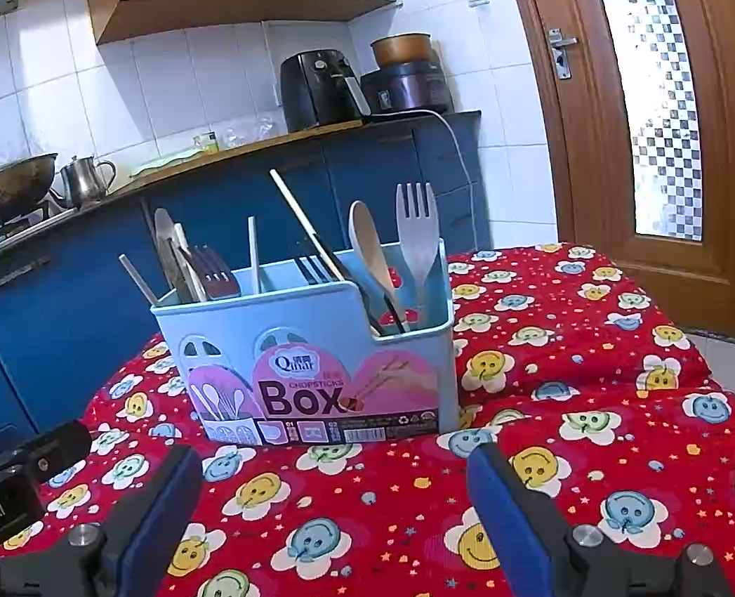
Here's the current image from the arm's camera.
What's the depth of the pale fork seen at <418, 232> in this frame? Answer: Close to 26.6 cm.
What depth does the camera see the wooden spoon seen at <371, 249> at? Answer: It's about 26.8 cm away.
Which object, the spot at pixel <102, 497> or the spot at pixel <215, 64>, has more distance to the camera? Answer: It would be the spot at pixel <215, 64>.
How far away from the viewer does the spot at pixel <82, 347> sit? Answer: That's 66.6 cm.
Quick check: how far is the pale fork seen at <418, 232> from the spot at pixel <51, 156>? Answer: Looks like 90.3 cm.
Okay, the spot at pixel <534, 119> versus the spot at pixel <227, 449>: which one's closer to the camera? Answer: That's the spot at pixel <227, 449>.
